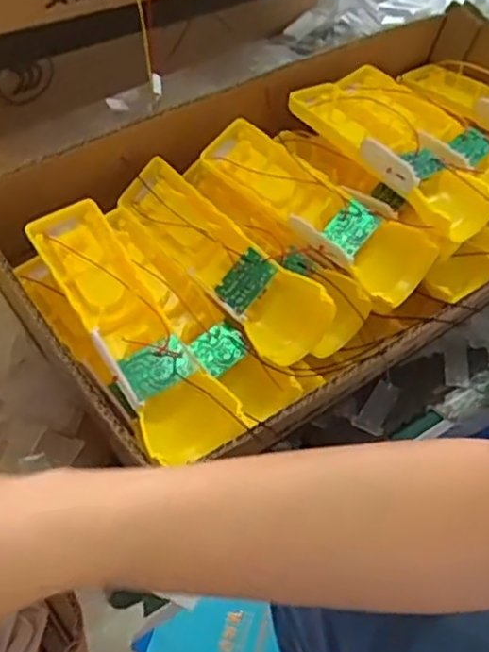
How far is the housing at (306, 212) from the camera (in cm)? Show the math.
Opposite edges: (229, 125), (418, 286)
Real span ≈ 16.3 cm
Span in the image = √((418 − 229)² + (286 − 125)²) = 248 px
Focal length ≈ 690 px
Depth = focal length × real span ÷ span in the image = 690 × 16.3 ÷ 248 = 45.4 cm
